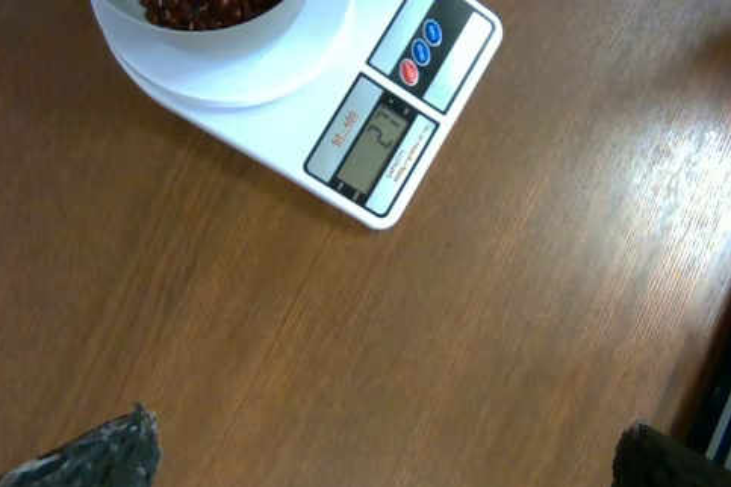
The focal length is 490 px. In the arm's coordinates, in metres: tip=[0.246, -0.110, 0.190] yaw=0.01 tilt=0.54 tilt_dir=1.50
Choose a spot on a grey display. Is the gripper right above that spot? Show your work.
Grey display: pixel (385, 129)
Where the gripper would land: (375, 356)
Error right in the picture ≈ 0.003 m
Error up in the picture ≈ 0.134 m
Picture right, in the arm's axes = (cos(yaw), sin(yaw)) = (cos(0.01), sin(0.01)) = (1.000, 0.010)
Picture up, in the arm's axes = (-sin(yaw), cos(yaw)) = (-0.010, 1.000)
Move = error right × picture right + error up × picture up = 0.003 × (1.000, 0.010) + 0.134 × (-0.010, 1.000) = (0.002, 0.134) m
Goal = tip + move = (0.246, -0.110) + (0.002, 0.134) = (0.248, 0.024) m
Length of the move = √(0.002² + 0.134²) = 0.134 m
Lined up (within 0.02 m)? 0.134 ≥ 0.02, so no
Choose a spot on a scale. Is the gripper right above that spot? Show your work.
Scale: pixel (330, 88)
Where the gripper would land: (375, 356)
Error right in the picture ≈ -0.028 m
Error up in the picture ≈ 0.154 m
Picture right, in the arm's axes = (cos(yaw), sin(yaw)) = (cos(0.01), sin(0.01)) = (1.000, 0.010)
Picture up, in the arm's axes = (-sin(yaw), cos(yaw)) = (-0.010, 1.000)
Move = error right × picture right + error up × picture up = -0.028 × (1.000, 0.010) + 0.154 × (-0.010, 1.000) = (-0.030, 0.154) m
Goal = tip + move = (0.246, -0.110) + (-0.030, 0.154) = (0.216, 0.044) m
Length of the move = √((-0.030)² + 0.154²) = 0.157 m
Lined up (within 0.02 m)? 0.157 ≥ 0.02, so no
